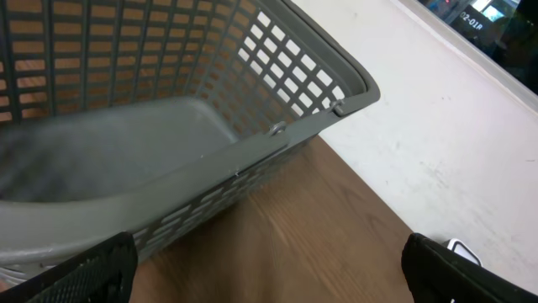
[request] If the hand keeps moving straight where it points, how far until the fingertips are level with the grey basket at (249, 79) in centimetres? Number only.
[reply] 41.1
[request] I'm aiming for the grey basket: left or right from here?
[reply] left
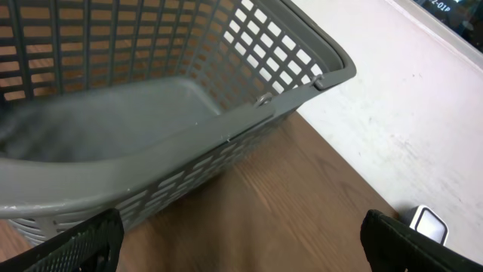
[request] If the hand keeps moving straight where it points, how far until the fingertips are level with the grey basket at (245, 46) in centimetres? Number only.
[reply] 40.1
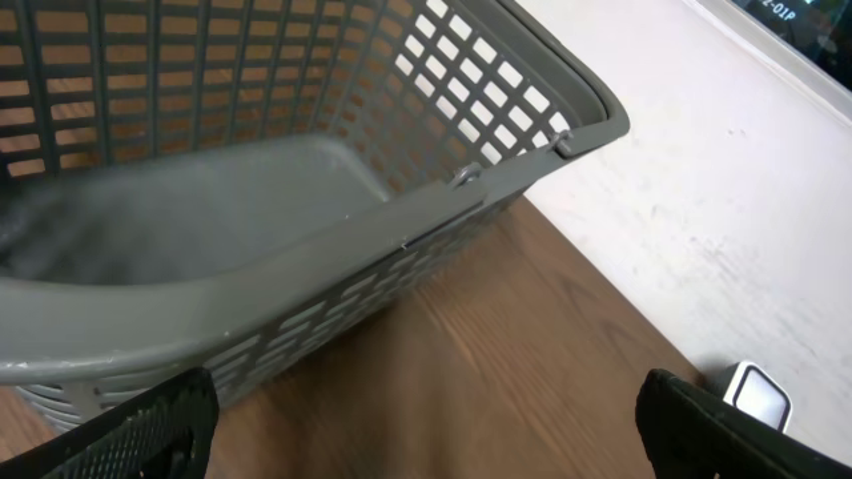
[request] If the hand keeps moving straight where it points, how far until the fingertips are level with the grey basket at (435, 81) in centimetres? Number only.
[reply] 39.2
